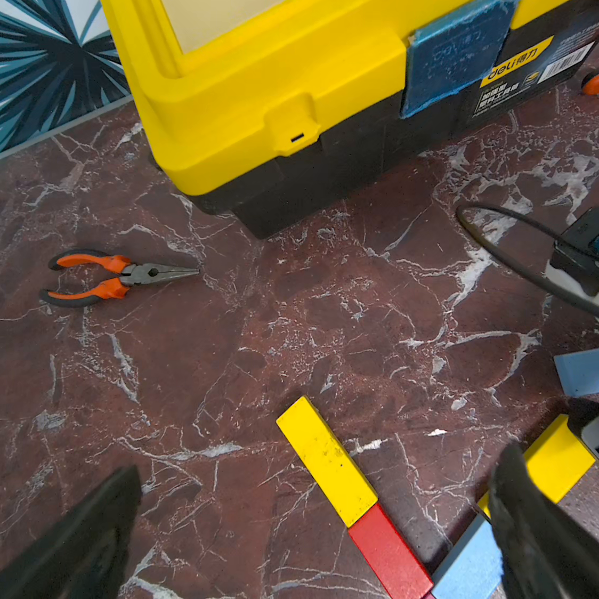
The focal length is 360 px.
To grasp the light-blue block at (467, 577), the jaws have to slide right.
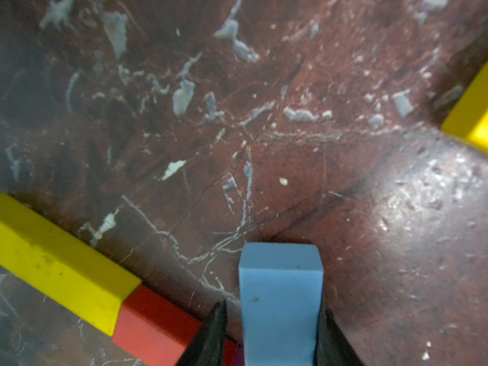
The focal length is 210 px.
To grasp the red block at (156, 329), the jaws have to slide left.
